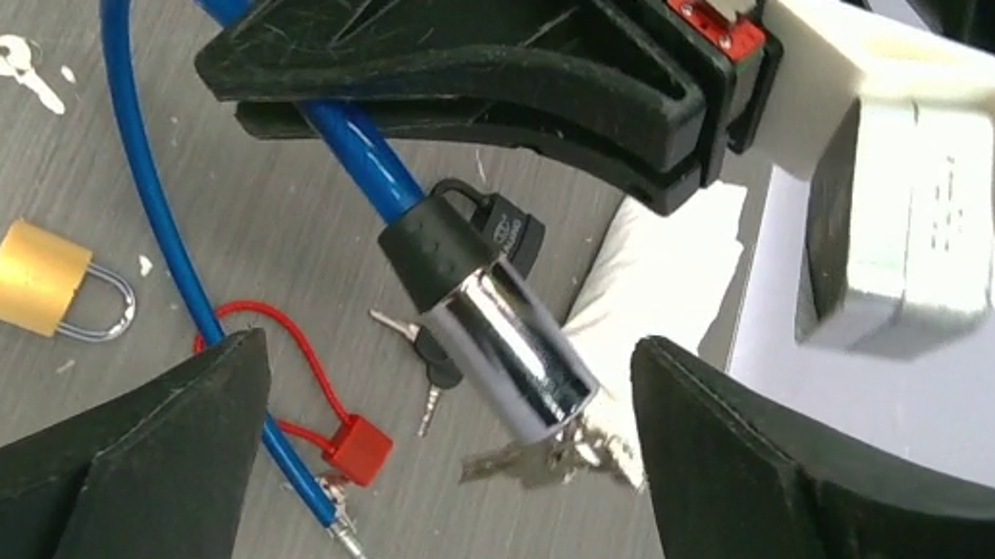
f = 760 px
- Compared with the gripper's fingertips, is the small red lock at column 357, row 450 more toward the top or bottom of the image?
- bottom
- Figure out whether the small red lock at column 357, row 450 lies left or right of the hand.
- left
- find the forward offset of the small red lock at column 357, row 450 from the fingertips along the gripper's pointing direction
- 12.4 centimetres
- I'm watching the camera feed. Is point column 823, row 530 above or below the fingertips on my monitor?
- below
